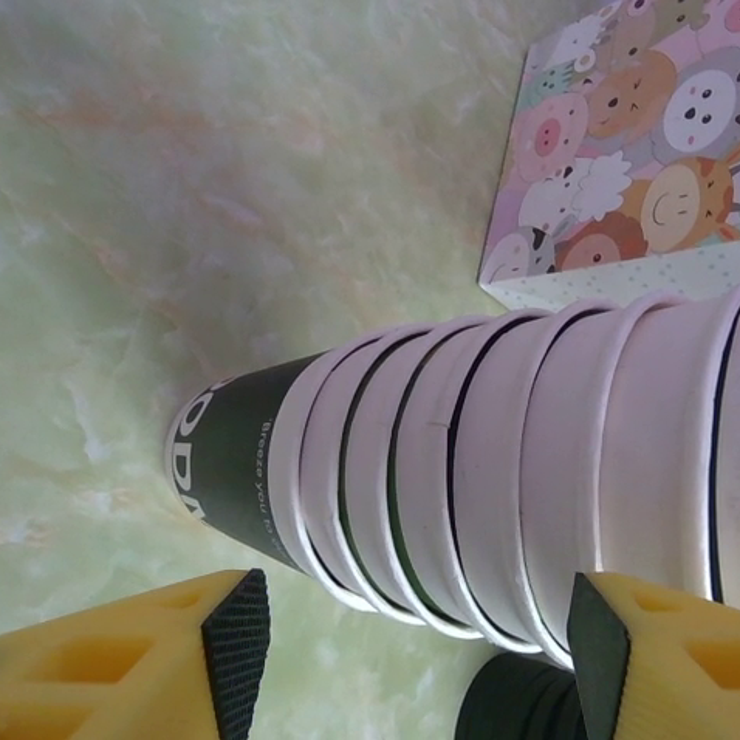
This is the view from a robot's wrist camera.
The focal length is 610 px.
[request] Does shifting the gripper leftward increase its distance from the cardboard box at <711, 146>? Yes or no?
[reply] Yes
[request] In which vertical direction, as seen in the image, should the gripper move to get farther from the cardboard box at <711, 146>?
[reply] Down
